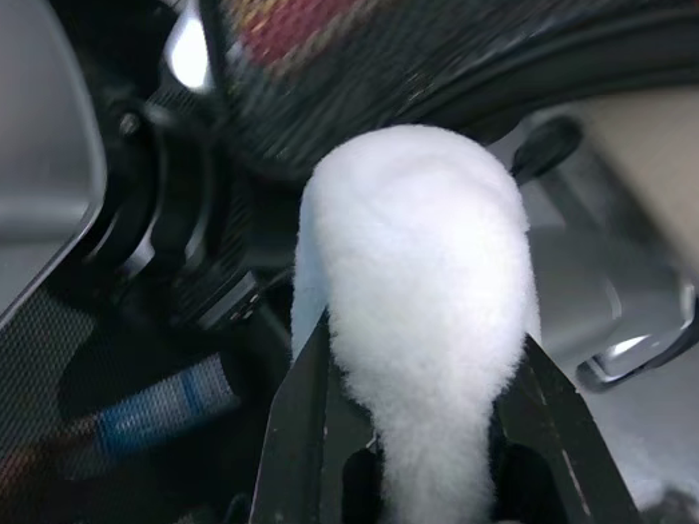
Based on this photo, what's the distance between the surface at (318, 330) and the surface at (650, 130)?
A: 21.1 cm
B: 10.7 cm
B
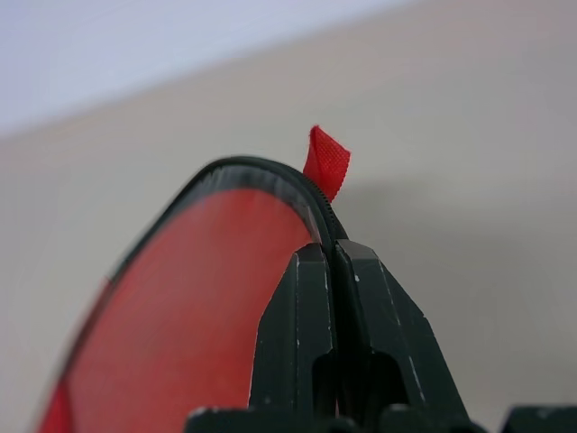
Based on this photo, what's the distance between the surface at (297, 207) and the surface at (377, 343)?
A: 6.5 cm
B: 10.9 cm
A
